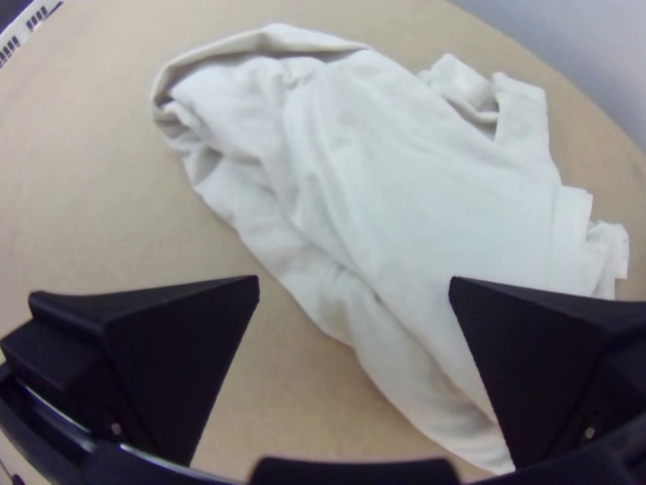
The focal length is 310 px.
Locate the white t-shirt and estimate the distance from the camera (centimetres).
(391,180), 12.9 centimeters

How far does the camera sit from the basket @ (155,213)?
no basket visible

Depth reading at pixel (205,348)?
about 7.7 centimeters

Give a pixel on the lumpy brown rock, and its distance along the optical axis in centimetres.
can't see any lumpy brown rock

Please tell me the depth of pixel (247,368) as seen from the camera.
about 15.5 centimeters

